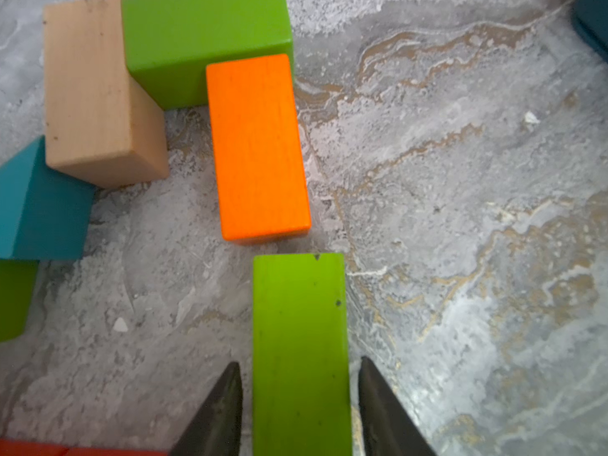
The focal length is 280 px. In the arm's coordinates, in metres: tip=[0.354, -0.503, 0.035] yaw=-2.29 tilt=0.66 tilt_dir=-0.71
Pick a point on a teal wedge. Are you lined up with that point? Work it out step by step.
Teal wedge: pixel (7, 212)
Where the gripper would land, going straight down: (299, 370)
Error right in the image ≈ -0.095 m
Error up in the image ≈ 0.049 m
Image right, in the arm's axes = (cos(yaw), sin(yaw)) = (cos(-2.29), sin(-2.29)) = (-0.659, -0.752)
Image up, in the arm's axes = (-sin(yaw), cos(yaw)) = (0.752, -0.659)
Move = error right * image right + error up * image up = -0.095 * (-0.659, -0.752) + 0.049 * (0.752, -0.659) = (0.099, 0.039) m
Target = tip + move = (0.354, -0.503) + (0.099, 0.039) = (0.453, -0.464) m
Distance to move = sqrt(0.099^2 + 0.039^2) = 0.106 m
Lined up (within 0.02 m)? 0.106 >= 0.02, so no
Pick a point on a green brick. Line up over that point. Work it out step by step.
Green brick: pixel (299, 337)
Where the gripper would land, going straight down: (299, 370)
Error right in the image ≈ 0.000 m
Error up in the image ≈ 0.012 m
Image right, in the arm's axes = (cos(yaw), sin(yaw)) = (cos(-2.29), sin(-2.29)) = (-0.659, -0.752)
Image up, in the arm's axes = (-sin(yaw), cos(yaw)) = (0.752, -0.659)
Move = error right * image right + error up * image up = 0.000 * (-0.659, -0.752) + 0.012 * (0.752, -0.659) = (0.009, -0.008) m
Target = tip + move = (0.354, -0.503) + (0.009, -0.008) = (0.363, -0.511) m
Distance to move = sqrt(0.009^2 + (-0.008)^2) = 0.012 m
Lined up before the move (within 0.02 m)? 0.012 < 0.02, so yes
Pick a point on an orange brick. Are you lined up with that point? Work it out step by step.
Orange brick: pixel (257, 148)
Where the gripper would land, going straight down: (299, 370)
Error right in the image ≈ -0.014 m
Error up in the image ≈ 0.069 m
Image right, in the arm's axes = (cos(yaw), sin(yaw)) = (cos(-2.29), sin(-2.29)) = (-0.659, -0.752)
Image up, in the arm's axes = (-sin(yaw), cos(yaw)) = (0.752, -0.659)
Move = error right * image right + error up * image up = -0.014 * (-0.659, -0.752) + 0.069 * (0.752, -0.659) = (0.061, -0.035) m
Target = tip + move = (0.354, -0.503) + (0.061, -0.035) = (0.415, -0.538) m
Distance to move = sqrt(0.061^2 + (-0.035)^2) = 0.070 m
Lined up (within 0.02 m)? 0.070 >= 0.02, so no
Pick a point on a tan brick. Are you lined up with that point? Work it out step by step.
Tan brick: pixel (89, 87)
Where the gripper would land, going straight down: (299, 370)
Error right in the image ≈ -0.072 m
Error up in the image ≈ 0.090 m
Image right, in the arm's axes = (cos(yaw), sin(yaw)) = (cos(-2.29), sin(-2.29)) = (-0.659, -0.752)
Image up, in the arm's axes = (-sin(yaw), cos(yaw)) = (0.752, -0.659)
Move = error right * image right + error up * image up = -0.072 * (-0.659, -0.752) + 0.090 * (0.752, -0.659) = (0.115, -0.005) m
Target = tip + move = (0.354, -0.503) + (0.115, -0.005) = (0.469, -0.508) m
Distance to move = sqrt(0.115^2 + (-0.005)^2) = 0.115 m
Lined up (within 0.02 m)? 0.115 >= 0.02, so no
